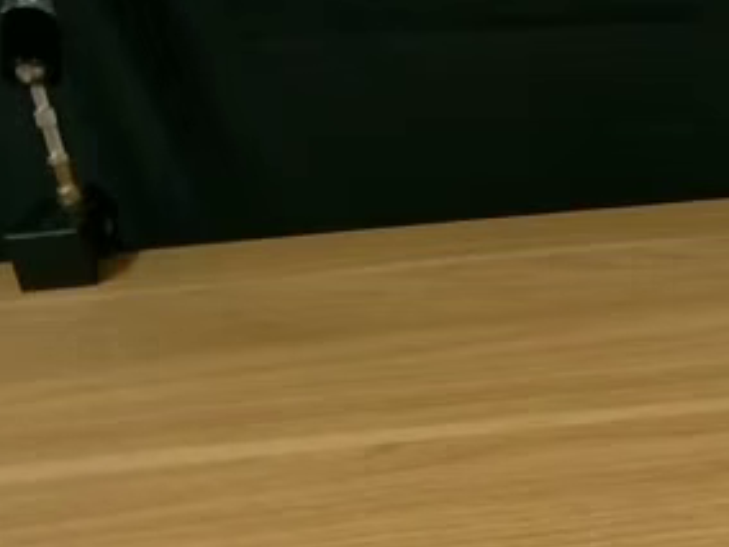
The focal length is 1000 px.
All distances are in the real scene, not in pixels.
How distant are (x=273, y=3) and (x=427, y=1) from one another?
4.03 inches

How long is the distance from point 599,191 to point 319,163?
20.2 cm

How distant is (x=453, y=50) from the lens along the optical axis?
2.285 ft

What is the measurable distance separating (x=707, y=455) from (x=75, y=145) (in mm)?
530

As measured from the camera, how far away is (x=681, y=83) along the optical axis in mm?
682

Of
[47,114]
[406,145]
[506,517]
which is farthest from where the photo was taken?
[406,145]

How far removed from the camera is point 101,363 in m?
0.518

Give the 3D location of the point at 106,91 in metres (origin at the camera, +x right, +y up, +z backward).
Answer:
(-0.175, 0.124, -0.740)

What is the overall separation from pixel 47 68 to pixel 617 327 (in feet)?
1.186

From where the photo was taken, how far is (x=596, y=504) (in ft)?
1.169

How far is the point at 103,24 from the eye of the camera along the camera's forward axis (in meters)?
0.721

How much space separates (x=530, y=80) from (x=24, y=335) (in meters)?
0.364

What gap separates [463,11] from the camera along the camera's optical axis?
685 millimetres

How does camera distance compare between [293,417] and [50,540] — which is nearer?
[50,540]

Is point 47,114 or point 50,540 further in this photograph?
point 47,114

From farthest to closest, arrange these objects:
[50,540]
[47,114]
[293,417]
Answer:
[47,114], [293,417], [50,540]

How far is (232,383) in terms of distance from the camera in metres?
0.479

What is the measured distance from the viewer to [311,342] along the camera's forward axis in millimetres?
505

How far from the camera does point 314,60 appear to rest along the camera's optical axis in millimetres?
712

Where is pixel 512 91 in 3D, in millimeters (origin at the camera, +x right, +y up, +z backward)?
(103, 125, -701)

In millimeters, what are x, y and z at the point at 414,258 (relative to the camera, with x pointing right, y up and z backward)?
(30, 8, -583)

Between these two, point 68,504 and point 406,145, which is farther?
point 406,145

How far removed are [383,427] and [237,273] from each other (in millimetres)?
199
